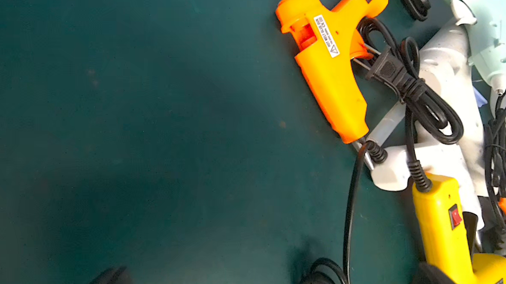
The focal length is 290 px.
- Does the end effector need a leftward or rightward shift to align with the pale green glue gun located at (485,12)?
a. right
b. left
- a.
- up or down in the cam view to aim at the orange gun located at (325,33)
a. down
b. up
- b.
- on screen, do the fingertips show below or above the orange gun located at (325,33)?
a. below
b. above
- a.
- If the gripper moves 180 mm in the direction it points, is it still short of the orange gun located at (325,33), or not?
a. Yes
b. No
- b.
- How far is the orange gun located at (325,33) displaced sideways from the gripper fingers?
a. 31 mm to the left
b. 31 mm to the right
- b.
